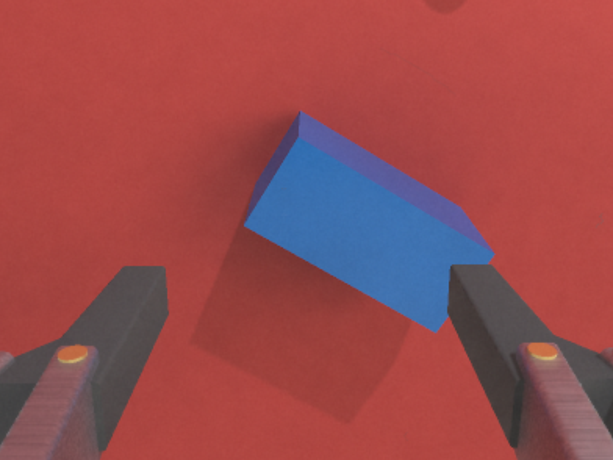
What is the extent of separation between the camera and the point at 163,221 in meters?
0.232

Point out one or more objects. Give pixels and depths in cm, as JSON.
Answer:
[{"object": "block", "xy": [363, 221], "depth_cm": 18.5}]

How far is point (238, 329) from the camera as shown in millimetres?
249

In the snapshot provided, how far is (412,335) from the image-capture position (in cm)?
25.0

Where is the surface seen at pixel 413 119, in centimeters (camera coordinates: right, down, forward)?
(3.9, -4.0, 21.8)

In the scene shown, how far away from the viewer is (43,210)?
23.1cm

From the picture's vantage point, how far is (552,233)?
0.767 ft

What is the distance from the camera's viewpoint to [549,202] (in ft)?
0.752

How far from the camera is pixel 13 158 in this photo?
0.733ft

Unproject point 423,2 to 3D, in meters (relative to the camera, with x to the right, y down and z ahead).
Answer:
(0.040, -0.078, 0.203)

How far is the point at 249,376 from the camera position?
0.842ft
